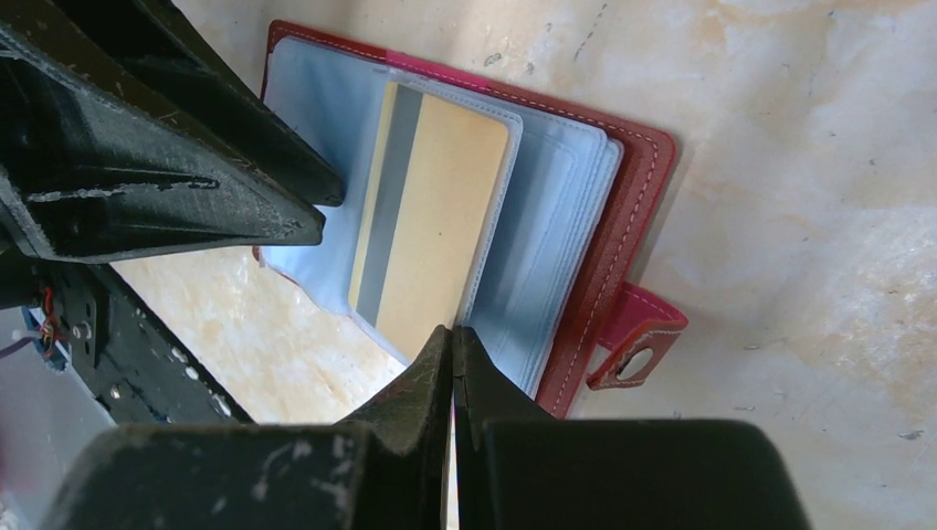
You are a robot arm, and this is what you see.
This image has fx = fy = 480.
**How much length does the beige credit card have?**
8.6 centimeters

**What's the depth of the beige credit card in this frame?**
14.6 centimeters

